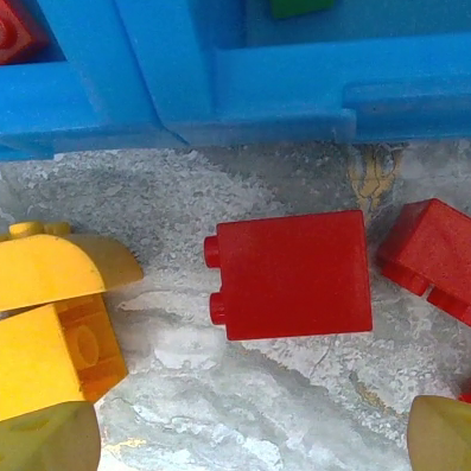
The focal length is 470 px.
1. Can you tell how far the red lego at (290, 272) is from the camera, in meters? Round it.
Approx. 0.12 meters.
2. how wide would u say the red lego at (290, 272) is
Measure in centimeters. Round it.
Approx. 4 centimeters.
